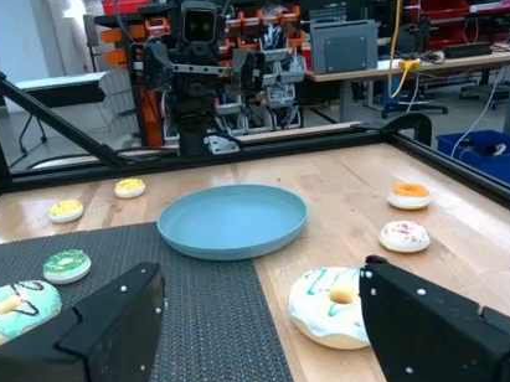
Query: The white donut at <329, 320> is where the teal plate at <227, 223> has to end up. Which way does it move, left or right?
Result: Right.
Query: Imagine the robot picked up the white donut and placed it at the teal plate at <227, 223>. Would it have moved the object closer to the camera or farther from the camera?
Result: Farther.
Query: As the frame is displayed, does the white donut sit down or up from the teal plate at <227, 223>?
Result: Down.
